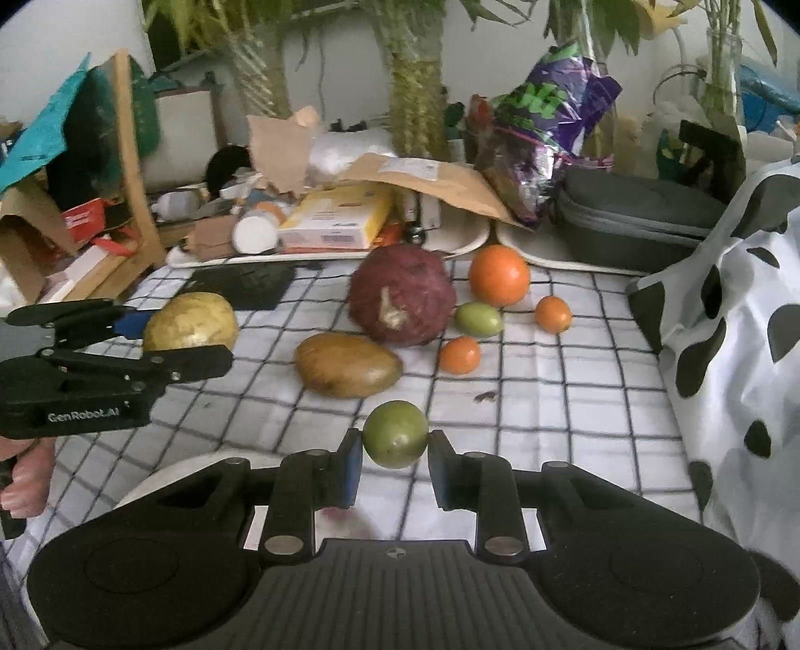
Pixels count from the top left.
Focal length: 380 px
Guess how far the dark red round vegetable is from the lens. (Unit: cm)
24.3 centimeters, roughly.
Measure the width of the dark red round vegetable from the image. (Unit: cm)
Something like 7.5 centimeters.
